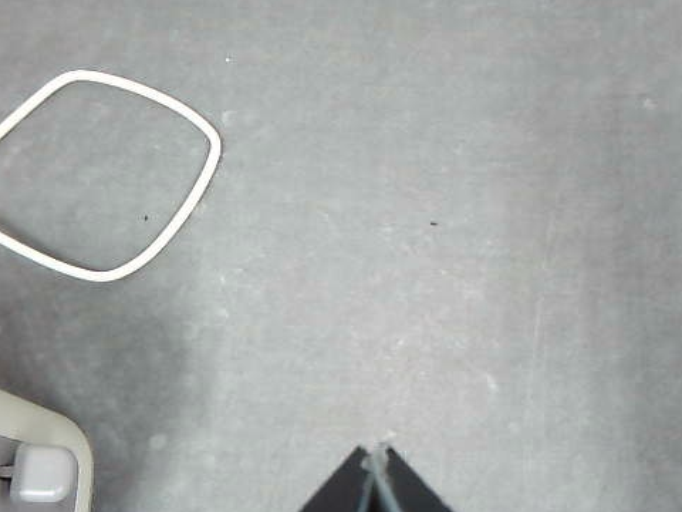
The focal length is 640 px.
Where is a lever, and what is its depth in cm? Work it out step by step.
Pixel: (39, 472)
Edges: (34, 502), (40, 444)
Span in pixels = √((40 − 34)² + (502 − 444)²) = 58 px
Actual span ≈ 2.7 cm
Distance = focal length × actual span ÷ span in pixels = 640 × 2.7 ÷ 58 = 29.8 cm
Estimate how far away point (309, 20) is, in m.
0.56
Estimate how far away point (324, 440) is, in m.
0.46
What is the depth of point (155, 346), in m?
0.47
